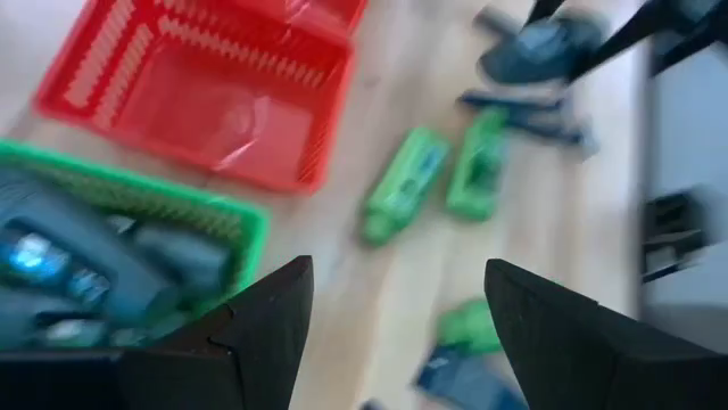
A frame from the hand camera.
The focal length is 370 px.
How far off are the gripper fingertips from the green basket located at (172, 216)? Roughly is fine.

I'd put it at 16 cm.

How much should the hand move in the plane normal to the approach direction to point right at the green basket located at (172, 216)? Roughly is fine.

Go 12 cm left and 2 cm down.

